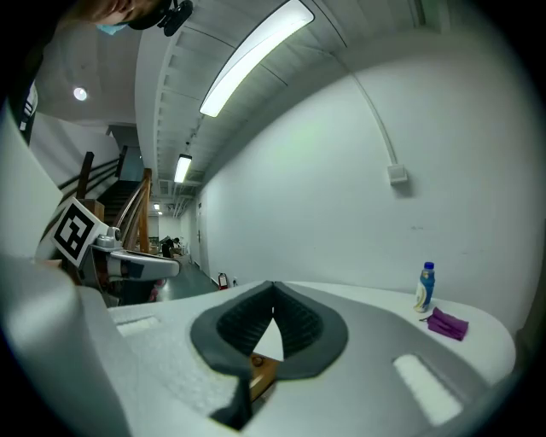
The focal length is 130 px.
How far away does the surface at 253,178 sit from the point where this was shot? approx. 139 centimeters
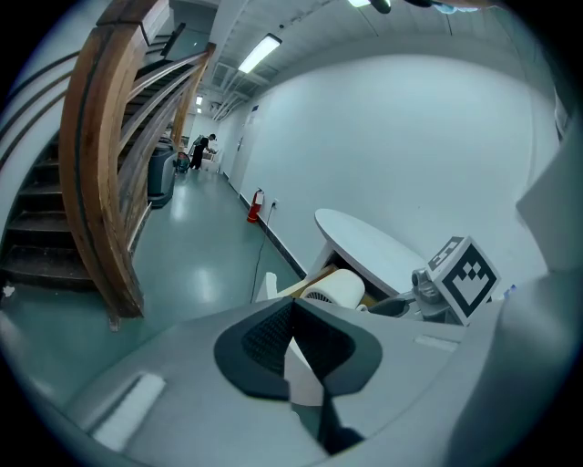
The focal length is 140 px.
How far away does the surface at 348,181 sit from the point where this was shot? approx. 93 centimeters
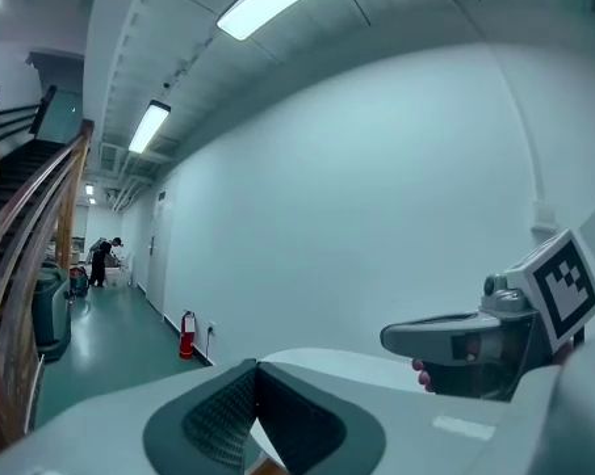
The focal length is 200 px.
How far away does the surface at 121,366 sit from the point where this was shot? approx. 105 centimeters
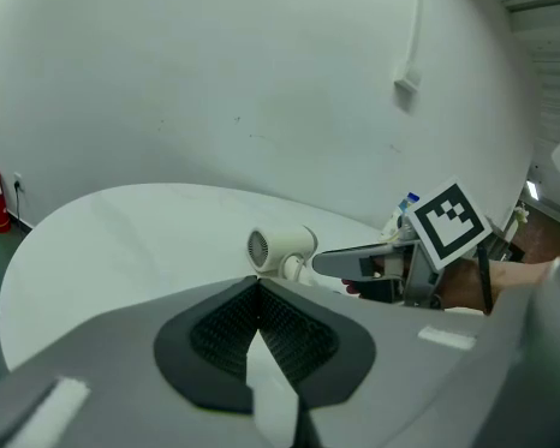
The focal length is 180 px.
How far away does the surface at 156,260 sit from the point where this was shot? approx. 25 centimeters
